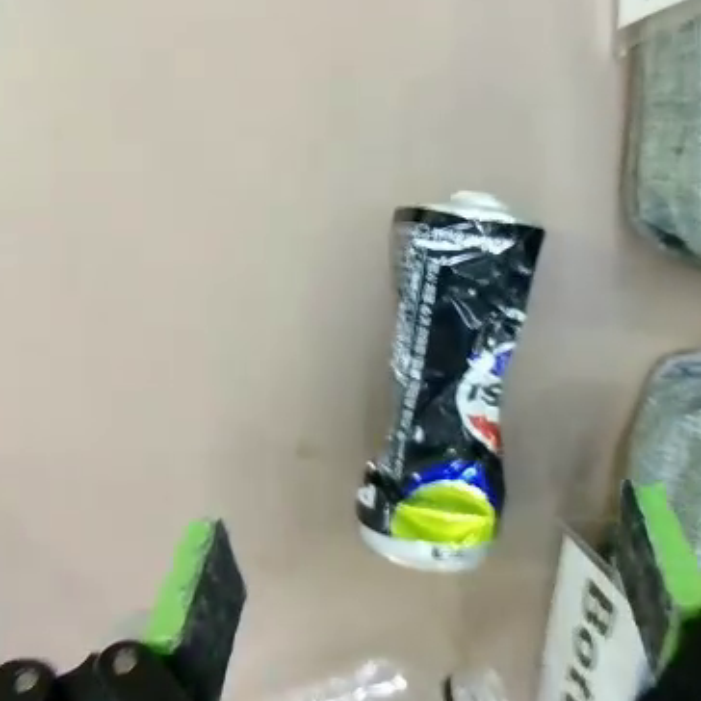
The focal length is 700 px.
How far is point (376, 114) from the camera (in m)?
0.28
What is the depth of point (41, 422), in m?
0.31
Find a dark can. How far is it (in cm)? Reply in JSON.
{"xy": [430, 503], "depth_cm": 24.3}
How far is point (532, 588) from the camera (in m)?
0.30
